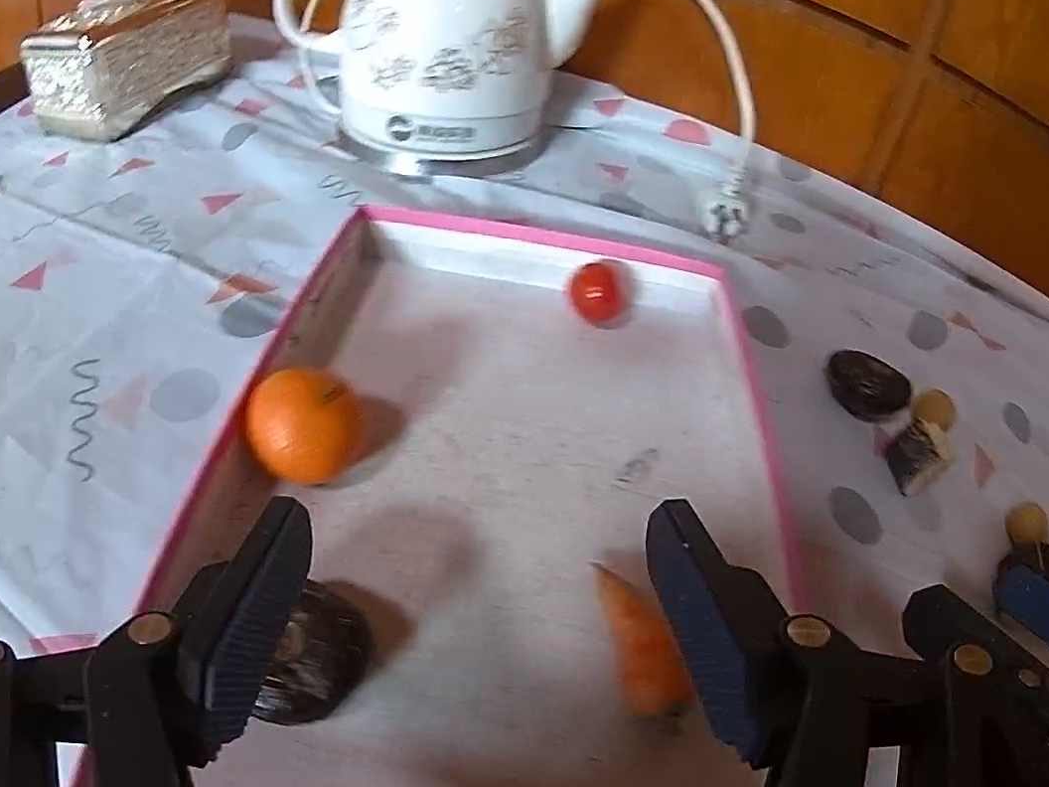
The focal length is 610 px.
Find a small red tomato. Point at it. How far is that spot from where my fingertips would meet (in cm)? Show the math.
Where the fingertips would meet: pixel (474, 502), depth ≈ 13.1 cm
Small red tomato: pixel (599, 292), depth ≈ 27.0 cm
Forward = object depth − fingertip depth = 27.0 − 13.1 = 13.9 cm
Right of the fingertips ≈ 5.6 cm
Down from the fingertips ≈ -5.7 cm
Distance = √(forward² + right² + down²) = √(13.9² + 5.6² + (-5.7)²) = 16.0 cm
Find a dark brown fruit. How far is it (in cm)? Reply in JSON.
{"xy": [309, 665], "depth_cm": 13.6}
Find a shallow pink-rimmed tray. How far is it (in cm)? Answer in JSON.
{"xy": [615, 420], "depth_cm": 24.3}
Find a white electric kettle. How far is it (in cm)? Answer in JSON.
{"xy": [448, 47], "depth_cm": 33.4}
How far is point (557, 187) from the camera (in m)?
0.385
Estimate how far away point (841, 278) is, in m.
0.354
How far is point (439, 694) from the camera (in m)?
0.155
